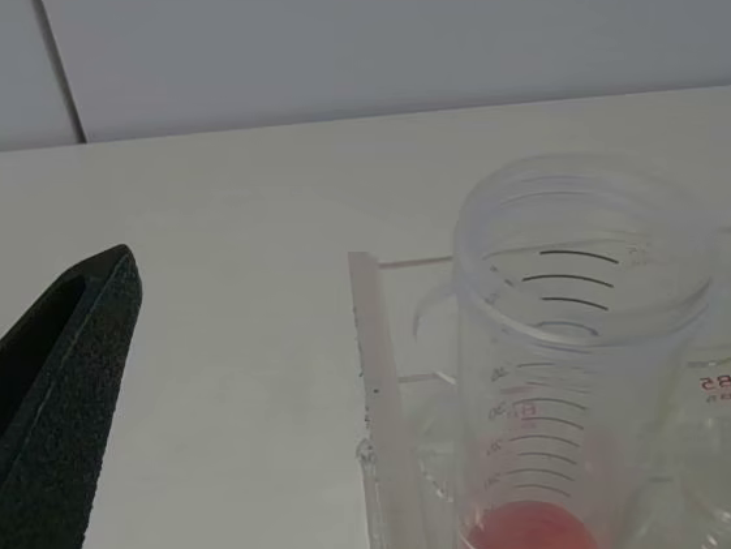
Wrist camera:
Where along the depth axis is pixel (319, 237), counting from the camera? 300 mm
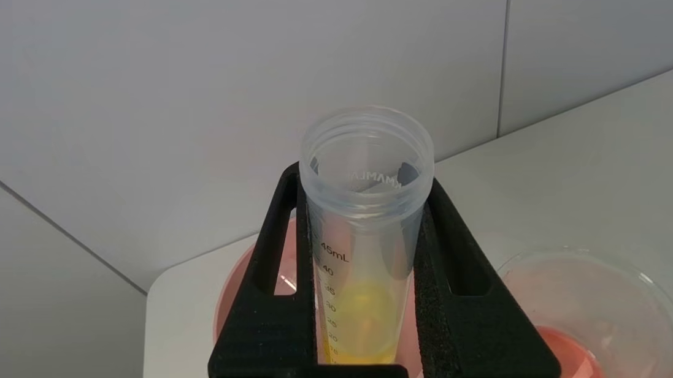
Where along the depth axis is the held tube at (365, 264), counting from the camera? 106 mm
